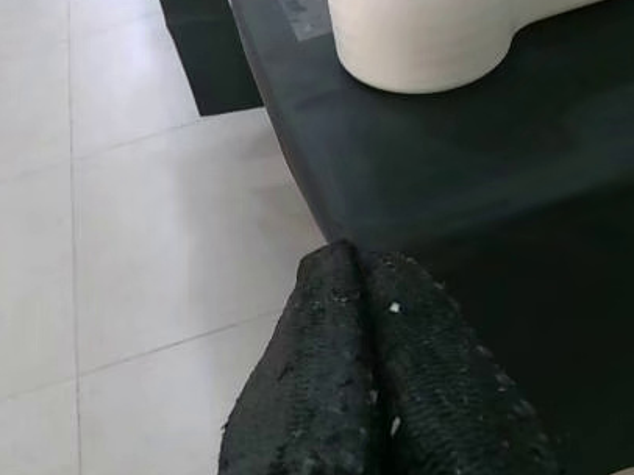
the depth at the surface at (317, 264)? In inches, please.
3in
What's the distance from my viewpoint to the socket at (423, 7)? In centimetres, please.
20cm
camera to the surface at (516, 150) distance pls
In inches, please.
8in
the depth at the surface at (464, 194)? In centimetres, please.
19cm
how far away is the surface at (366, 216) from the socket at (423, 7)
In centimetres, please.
7cm
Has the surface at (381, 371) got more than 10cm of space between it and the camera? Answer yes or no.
no
